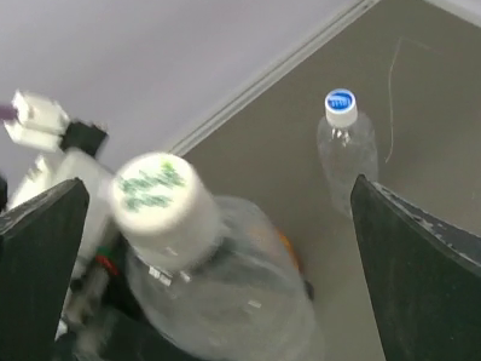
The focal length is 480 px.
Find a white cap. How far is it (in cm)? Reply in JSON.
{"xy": [164, 211], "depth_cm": 14.1}
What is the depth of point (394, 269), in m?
0.113
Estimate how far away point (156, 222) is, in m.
0.140
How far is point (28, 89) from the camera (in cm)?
63.0
